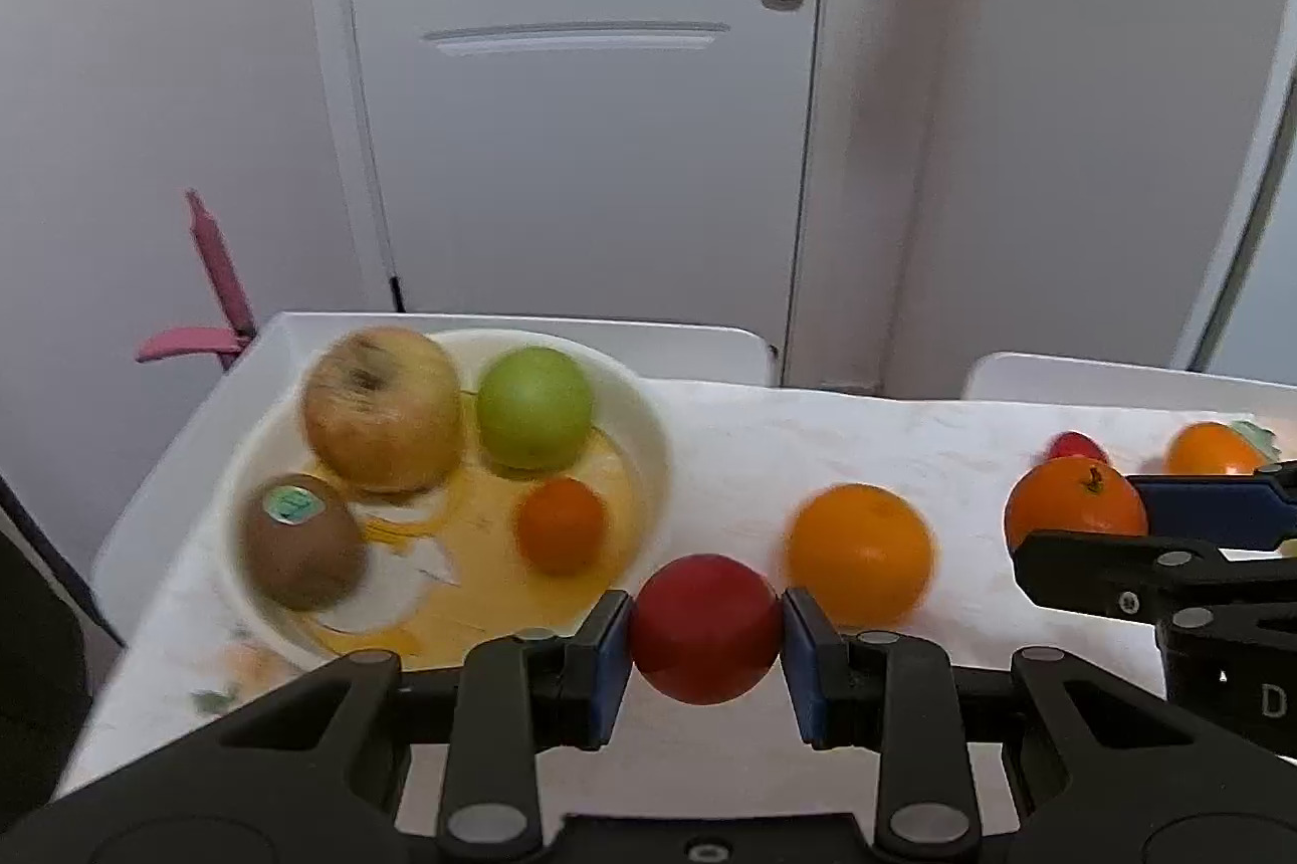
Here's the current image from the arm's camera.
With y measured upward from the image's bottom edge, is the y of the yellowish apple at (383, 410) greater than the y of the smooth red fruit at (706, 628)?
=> yes
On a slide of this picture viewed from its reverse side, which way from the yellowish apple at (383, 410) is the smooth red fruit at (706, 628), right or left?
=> left
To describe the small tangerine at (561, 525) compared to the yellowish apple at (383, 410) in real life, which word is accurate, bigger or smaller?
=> smaller
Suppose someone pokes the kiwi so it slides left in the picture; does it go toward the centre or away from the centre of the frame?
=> away from the centre
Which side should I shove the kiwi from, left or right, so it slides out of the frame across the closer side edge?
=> right
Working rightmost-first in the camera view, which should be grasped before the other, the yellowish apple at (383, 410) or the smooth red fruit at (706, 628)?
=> the smooth red fruit
